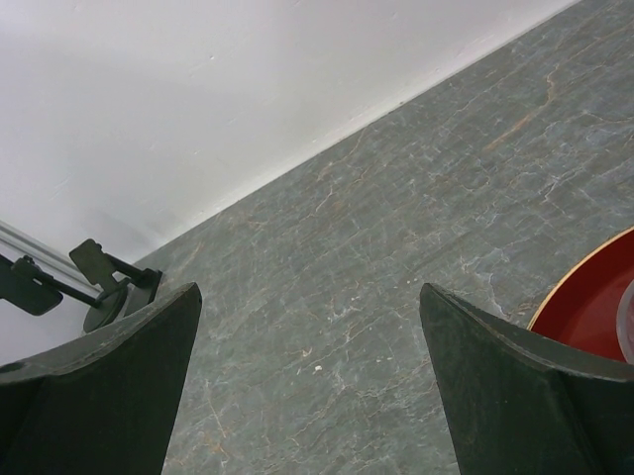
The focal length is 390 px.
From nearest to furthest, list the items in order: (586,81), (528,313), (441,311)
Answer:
1. (441,311)
2. (528,313)
3. (586,81)

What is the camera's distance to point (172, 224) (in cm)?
78.1

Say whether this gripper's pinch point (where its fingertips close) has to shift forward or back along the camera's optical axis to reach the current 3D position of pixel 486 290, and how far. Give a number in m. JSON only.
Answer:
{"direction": "forward", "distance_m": 0.159}

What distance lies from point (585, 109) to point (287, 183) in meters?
0.390

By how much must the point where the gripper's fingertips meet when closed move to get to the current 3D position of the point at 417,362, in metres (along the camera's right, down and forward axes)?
(0.083, 0.079, 0.159)

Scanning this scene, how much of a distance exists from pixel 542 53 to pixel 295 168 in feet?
1.171

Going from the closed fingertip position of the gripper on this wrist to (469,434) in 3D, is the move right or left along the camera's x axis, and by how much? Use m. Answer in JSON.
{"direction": "right", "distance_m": 0.043}

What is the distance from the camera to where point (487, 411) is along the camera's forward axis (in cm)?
9.2

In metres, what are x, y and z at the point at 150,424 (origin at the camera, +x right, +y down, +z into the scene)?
(-0.045, 0.050, 0.104)

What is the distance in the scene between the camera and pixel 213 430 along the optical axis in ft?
1.316

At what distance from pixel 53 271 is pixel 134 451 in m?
0.928

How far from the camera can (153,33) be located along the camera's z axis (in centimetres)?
51.7

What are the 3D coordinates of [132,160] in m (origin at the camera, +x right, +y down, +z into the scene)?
(-0.320, -0.136, 0.672)

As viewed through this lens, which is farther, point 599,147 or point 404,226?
point 404,226

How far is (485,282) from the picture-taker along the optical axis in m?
0.312

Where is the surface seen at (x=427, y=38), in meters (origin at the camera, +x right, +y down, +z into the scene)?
(0.148, -0.265, 0.508)

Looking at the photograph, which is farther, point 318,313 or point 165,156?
point 165,156

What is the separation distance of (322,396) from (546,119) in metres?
0.337

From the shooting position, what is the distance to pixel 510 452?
8.2 centimetres

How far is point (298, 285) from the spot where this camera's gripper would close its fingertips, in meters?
0.306

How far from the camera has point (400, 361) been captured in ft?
1.042

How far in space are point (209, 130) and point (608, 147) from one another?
523mm

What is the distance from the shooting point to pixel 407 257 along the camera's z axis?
377 millimetres

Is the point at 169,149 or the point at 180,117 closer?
the point at 180,117

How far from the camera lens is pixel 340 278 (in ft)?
1.369

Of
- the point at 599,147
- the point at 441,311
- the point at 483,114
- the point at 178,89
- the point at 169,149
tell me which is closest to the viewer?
the point at 441,311

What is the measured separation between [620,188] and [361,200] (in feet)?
0.831
